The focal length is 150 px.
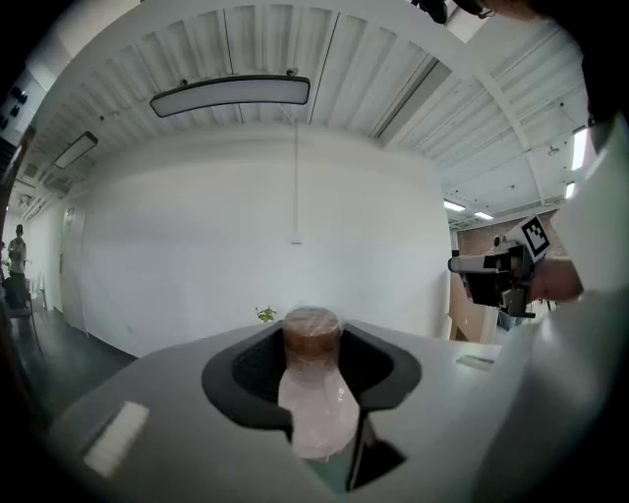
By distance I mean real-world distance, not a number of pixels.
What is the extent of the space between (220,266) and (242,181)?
2.461 feet

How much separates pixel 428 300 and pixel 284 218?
1749 mm

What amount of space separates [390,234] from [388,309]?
2.418 ft

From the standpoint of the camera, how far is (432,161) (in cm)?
173.2

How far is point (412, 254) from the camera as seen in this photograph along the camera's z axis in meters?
1.396

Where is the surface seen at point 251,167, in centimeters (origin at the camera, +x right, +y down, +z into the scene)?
(-56.2, -75.1, 118.8)

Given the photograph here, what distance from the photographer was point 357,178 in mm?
1376

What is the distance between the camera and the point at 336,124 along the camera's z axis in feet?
4.581

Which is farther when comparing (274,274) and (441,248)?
(441,248)

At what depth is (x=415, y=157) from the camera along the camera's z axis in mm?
1640

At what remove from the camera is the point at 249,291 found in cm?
107.0

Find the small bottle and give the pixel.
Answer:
(313, 393)

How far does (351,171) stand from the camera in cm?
137.4

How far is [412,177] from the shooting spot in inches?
61.32

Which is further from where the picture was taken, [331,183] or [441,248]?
[441,248]

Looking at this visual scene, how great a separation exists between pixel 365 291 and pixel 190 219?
164.0 centimetres

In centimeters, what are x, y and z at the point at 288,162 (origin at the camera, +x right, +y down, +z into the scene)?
(-23.1, -81.9, 125.9)
